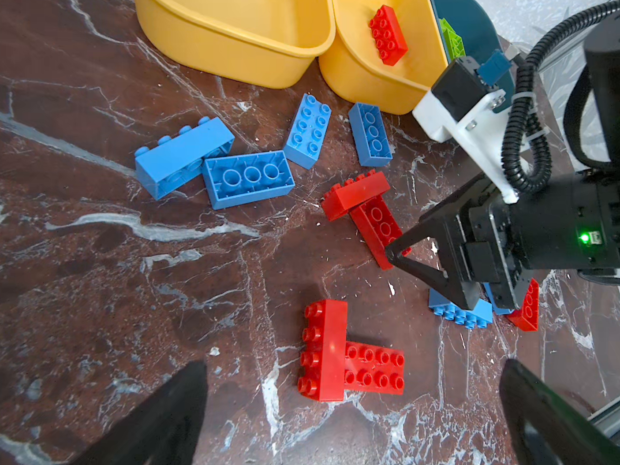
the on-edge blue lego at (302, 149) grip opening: 0.03 m
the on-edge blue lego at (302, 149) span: 0.07 m
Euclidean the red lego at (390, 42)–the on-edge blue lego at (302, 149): 0.22 m
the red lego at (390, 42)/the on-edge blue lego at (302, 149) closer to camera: the on-edge blue lego
